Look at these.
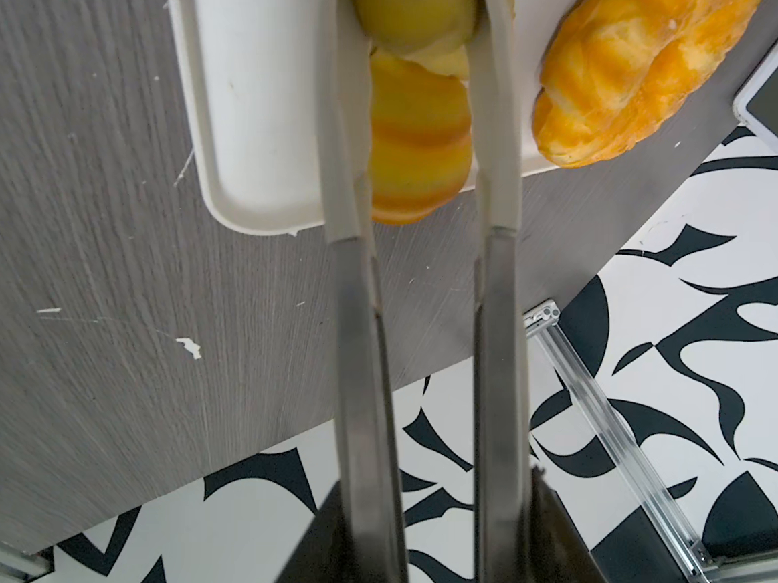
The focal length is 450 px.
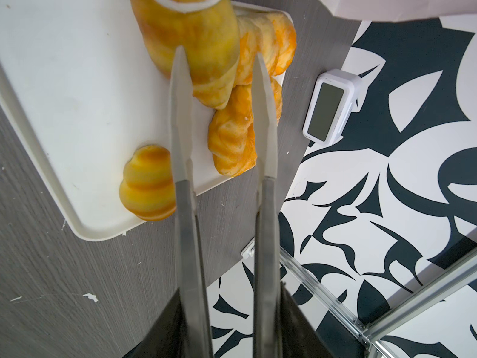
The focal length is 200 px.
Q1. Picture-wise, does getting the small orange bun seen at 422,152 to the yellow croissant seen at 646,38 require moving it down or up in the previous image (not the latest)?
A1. up

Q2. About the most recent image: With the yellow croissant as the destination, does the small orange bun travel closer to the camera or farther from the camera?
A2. closer

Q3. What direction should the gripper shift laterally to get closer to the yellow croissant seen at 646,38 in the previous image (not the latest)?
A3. right

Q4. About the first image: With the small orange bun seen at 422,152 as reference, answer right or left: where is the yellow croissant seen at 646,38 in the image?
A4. right

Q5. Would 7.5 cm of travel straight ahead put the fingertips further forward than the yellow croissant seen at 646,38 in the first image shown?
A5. no

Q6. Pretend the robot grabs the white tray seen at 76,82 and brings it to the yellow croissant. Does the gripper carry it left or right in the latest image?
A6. right

